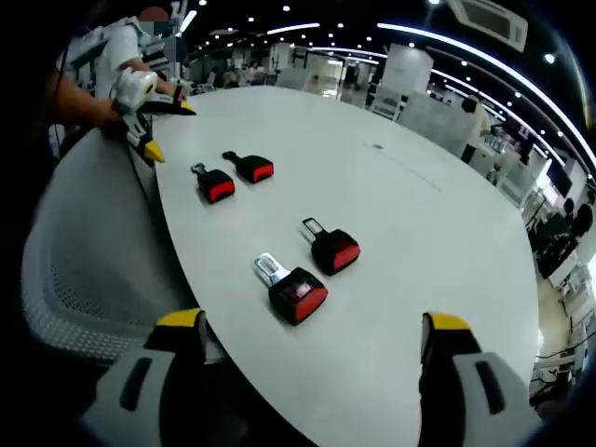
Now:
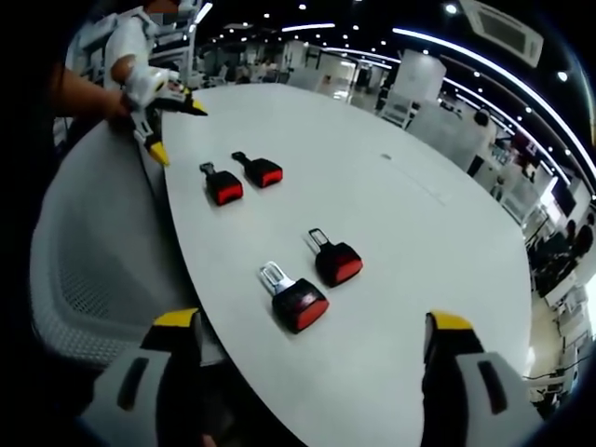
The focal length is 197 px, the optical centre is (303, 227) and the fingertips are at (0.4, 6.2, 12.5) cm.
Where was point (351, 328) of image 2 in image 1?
[351, 315]
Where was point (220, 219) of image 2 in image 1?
[213, 216]
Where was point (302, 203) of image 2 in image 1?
[294, 195]
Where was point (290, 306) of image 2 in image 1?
[288, 296]
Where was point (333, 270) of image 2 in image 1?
[330, 257]
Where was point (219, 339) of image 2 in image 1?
[215, 334]
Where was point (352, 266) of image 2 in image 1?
[349, 253]
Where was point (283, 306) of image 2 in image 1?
[280, 297]
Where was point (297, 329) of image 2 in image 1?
[296, 320]
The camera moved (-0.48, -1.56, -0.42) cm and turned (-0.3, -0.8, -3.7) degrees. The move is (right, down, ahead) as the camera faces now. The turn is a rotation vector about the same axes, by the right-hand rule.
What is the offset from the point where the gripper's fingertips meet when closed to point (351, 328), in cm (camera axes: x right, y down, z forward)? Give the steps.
Same point in image 1: (351, 315)
Lens distortion: too large to triangulate
Depth ≈ 20.8 cm
Right of the camera ≈ 5.7 cm
Down from the camera ≈ 12.0 cm
From the fingertips = (right, down, depth) - fingertips = (5.7, 12.0, 20.8) - (0.4, 6.2, 12.5) = (5.3, 5.8, 8.3) cm
If I closed now, would that point be between the fingertips? no
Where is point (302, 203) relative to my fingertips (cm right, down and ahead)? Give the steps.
Same point in image 1: (294, 195)
Lens distortion: small
With the camera's turn undone = (294, 195) rotated by (0.3, 0.8, 3.7) degrees = (299, 194)
Parallax in y = 194 - 203 = -9 px, too small to triangulate
Depth ≈ 34.2 cm
Right of the camera = (x - centre x) * depth / focal length = (302 - 303) * 34.2 / 197 = -0.2 cm
Down from the camera = (y - centre y) * depth / focal length = (203 - 227) * 34.2 / 197 = -4.2 cm
From the fingertips = (right, down, depth) - fingertips = (-0.2, -4.2, 34.2) - (0.4, 6.2, 12.5) = (-0.6, -10.4, 21.7) cm
If I closed now, would that point be between the fingertips? no
